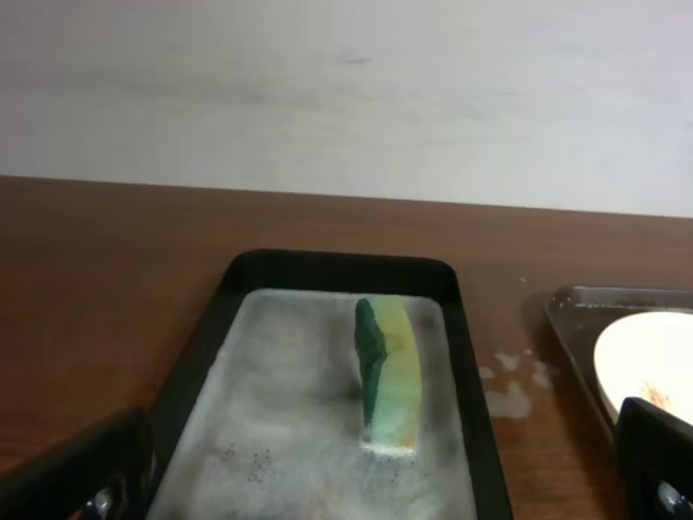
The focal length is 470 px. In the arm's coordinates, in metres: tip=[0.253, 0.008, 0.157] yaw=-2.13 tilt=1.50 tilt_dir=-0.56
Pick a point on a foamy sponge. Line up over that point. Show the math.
Foamy sponge: pixel (384, 340)
Spot straight below the gripper: below the image
Gap right in the image ≈ 0.006 m
Gap up in the image ≈ 0.167 m
Image right, in the arm's axes = (cos(yaw), sin(yaw)) = (cos(-2.13), sin(-2.13)) = (-0.531, -0.848)
Image up, in the arm's axes = (-sin(yaw), cos(yaw)) = (0.848, -0.531)
Move = gap right · image right + gap up · image up = 0.006 · (-0.531, -0.848) + 0.167 · (0.848, -0.531) = (0.138, -0.094) m
Goal = tip + move = (0.253, 0.008) + (0.138, -0.094) = (0.391, -0.086) m
Distance to move = √(0.138² + (-0.094)²) = 0.167 m
Lined up to begin with (within 0.02 m)? 0.167 ≥ 0.02, so no
